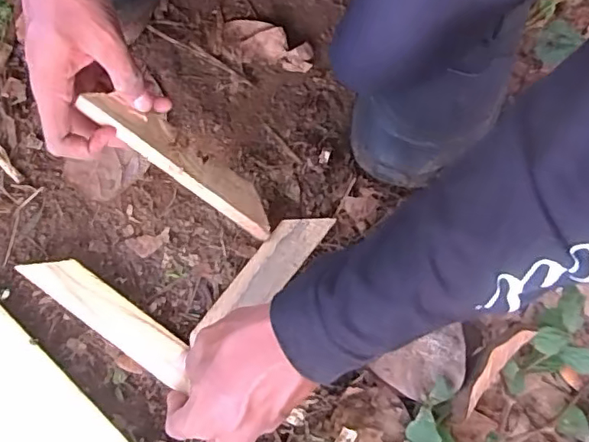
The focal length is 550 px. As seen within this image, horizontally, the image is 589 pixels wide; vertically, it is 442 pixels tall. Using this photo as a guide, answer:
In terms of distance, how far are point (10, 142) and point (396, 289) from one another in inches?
13.39

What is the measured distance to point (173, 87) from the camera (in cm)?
47.3

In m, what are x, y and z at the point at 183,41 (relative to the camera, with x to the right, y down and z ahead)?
(-0.098, -0.158, 0.484)

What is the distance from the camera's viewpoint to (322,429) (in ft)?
1.278

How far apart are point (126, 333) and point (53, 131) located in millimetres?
154

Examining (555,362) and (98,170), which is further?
(98,170)

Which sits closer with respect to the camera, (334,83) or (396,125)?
(396,125)

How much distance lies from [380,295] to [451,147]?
0.188 meters

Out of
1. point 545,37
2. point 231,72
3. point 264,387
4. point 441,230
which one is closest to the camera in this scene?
point 441,230

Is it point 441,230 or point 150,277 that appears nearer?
point 441,230

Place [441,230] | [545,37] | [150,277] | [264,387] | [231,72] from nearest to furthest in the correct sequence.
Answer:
[441,230]
[264,387]
[545,37]
[150,277]
[231,72]

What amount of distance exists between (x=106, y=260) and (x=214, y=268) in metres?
0.086

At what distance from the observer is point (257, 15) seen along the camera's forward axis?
496 millimetres

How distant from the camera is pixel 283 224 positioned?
0.431 meters

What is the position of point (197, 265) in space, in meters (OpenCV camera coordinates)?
(-0.076, 0.035, 0.430)

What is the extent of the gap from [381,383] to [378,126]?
0.190 meters

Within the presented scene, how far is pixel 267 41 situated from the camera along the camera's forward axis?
47.7 cm

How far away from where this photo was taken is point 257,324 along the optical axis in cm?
31.1

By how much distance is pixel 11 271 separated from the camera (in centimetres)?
41.3

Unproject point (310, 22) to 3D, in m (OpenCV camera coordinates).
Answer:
(0.014, -0.176, 0.499)

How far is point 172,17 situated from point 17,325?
293 millimetres

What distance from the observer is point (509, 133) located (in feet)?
0.884

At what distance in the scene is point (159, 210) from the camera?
441mm
